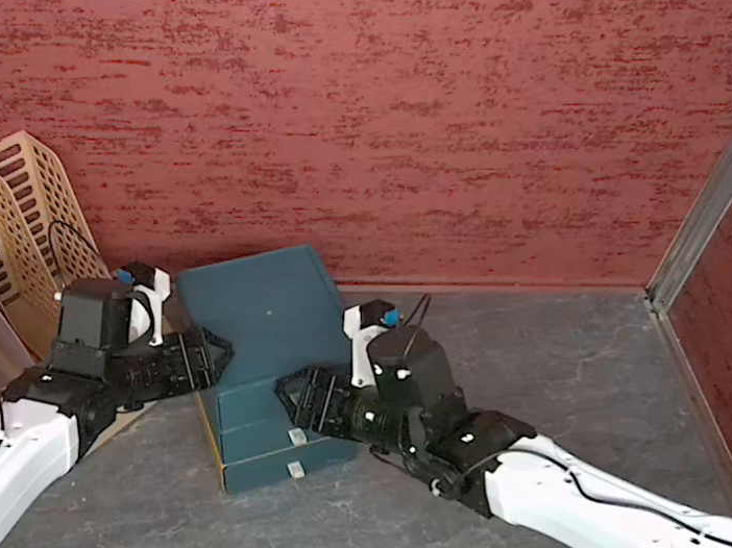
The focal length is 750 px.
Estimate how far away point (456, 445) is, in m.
0.63
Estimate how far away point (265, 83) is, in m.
0.99
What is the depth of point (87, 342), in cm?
67.3
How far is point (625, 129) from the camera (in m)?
1.04
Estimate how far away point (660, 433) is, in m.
1.06
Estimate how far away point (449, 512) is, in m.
0.98
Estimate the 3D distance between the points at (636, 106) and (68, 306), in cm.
81.3
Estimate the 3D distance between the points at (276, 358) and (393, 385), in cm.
23.0
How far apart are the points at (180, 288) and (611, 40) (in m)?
0.62
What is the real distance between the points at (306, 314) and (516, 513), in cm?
38.1
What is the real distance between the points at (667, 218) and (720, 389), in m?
0.27
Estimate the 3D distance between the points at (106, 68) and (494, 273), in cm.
69.1
